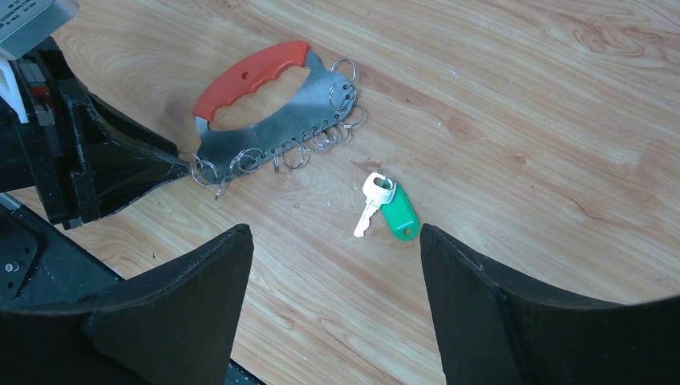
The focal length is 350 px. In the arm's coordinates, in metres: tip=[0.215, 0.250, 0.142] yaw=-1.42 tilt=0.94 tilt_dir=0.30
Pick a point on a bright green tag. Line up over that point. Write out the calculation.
Bright green tag: at (400, 214)
Spot straight below the gripper: (363, 221)
Error right in the picture ≈ 0.028 m
Error up in the picture ≈ 0.005 m
Picture right, in the arm's axes = (cos(yaw), sin(yaw)) = (cos(-1.42), sin(-1.42)) = (0.150, -0.989)
Picture up, in the arm's axes = (-sin(yaw), cos(yaw)) = (0.989, 0.150)
Move = error right × picture right + error up × picture up = 0.028 × (0.150, -0.989) + 0.005 × (0.989, 0.150) = (0.009, -0.027) m
Target = tip + move = (0.215, 0.250) + (0.009, -0.027) = (0.224, 0.223) m
Length of the move = √(0.009² + (-0.027)²) = 0.028 m
Already lined up (within 0.02 m)? 0.028 ≥ 0.02, so no
